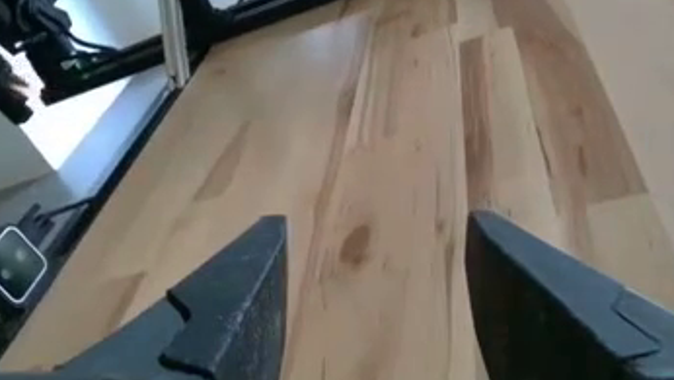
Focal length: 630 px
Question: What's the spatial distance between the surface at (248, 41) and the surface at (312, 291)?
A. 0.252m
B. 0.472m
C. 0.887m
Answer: B

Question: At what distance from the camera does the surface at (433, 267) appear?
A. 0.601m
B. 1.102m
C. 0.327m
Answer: C

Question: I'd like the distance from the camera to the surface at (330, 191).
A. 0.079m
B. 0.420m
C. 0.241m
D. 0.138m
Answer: B

